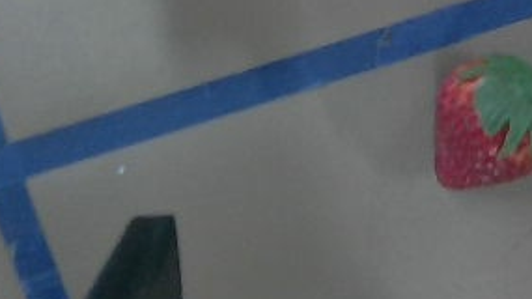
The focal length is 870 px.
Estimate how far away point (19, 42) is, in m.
0.207
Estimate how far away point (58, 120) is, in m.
0.212
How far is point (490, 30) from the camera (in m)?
0.225
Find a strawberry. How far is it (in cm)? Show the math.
Location: (501, 111)
Endpoints: (501, 56), (501, 182)
Size in the image = 182 - 56 = 126 px
Real size: about 3.0 cm
Distance = focal length * real size / size in the image = 870 * 3.0 / 126 = 20.7 cm
